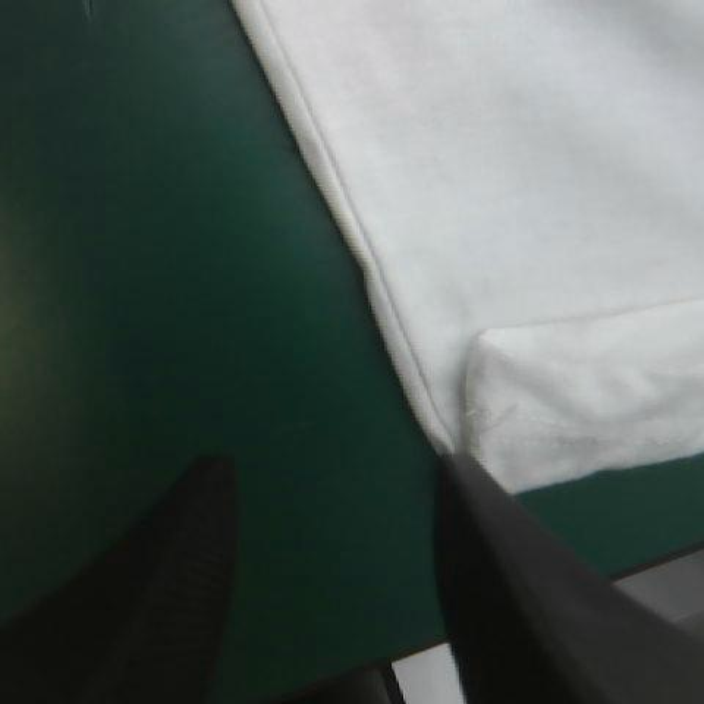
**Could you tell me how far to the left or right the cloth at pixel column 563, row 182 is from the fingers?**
5.0 centimetres to the right, roughly.

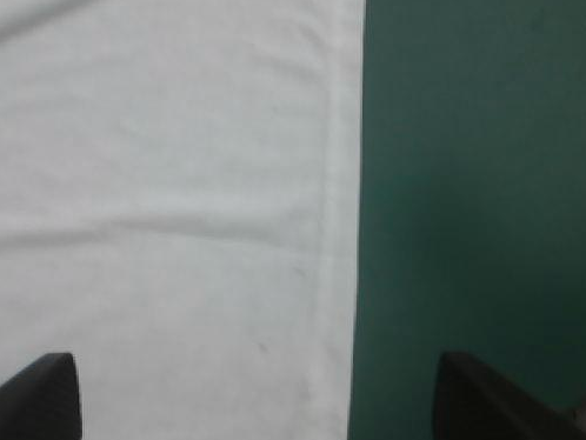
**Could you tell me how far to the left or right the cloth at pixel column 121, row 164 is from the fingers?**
7.1 centimetres to the left, roughly.

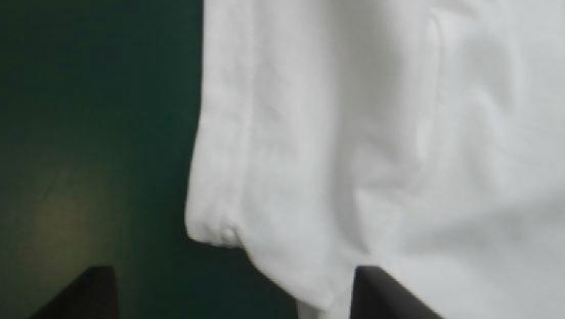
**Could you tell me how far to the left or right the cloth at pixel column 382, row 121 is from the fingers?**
6.1 centimetres to the right, roughly.

